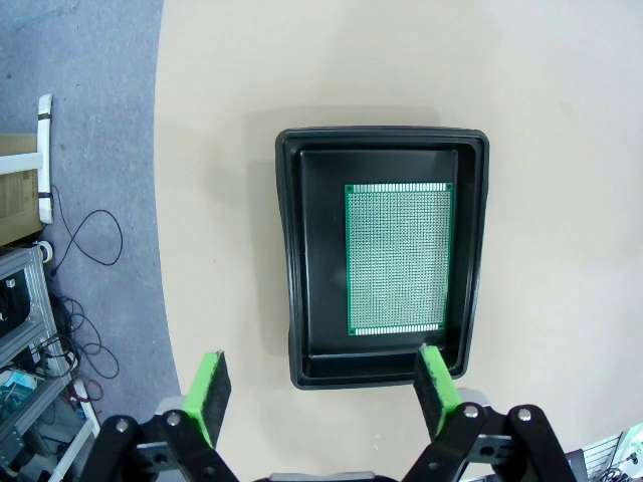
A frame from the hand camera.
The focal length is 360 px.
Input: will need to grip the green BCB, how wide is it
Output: 79mm
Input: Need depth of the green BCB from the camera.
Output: 264mm
